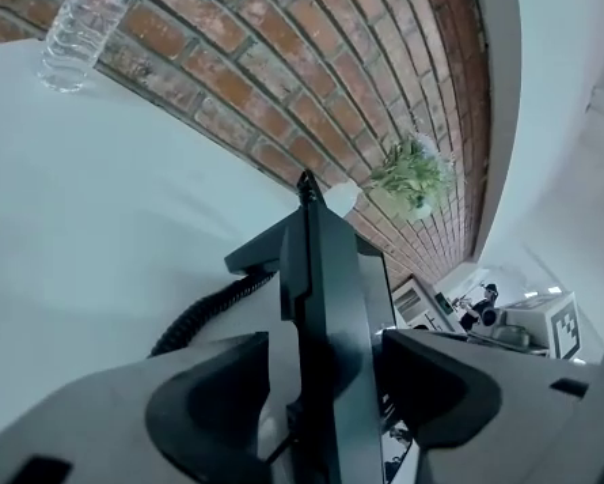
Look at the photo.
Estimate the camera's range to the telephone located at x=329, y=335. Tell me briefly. From the lens, the telephone located at x=329, y=335 is about 10.1 centimeters away.
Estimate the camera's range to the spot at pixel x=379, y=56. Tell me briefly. From the lens, the spot at pixel x=379, y=56 is about 31.6 centimeters away.
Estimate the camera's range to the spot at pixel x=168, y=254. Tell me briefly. From the lens, the spot at pixel x=168, y=254 is about 14.9 centimeters away.
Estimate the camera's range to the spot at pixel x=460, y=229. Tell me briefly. From the lens, the spot at pixel x=460, y=229 is about 126.5 centimeters away.
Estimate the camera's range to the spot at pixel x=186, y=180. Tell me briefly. From the lens, the spot at pixel x=186, y=180 is about 22.8 centimeters away.
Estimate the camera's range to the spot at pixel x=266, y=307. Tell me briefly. From the lens, the spot at pixel x=266, y=307 is about 18.1 centimeters away.
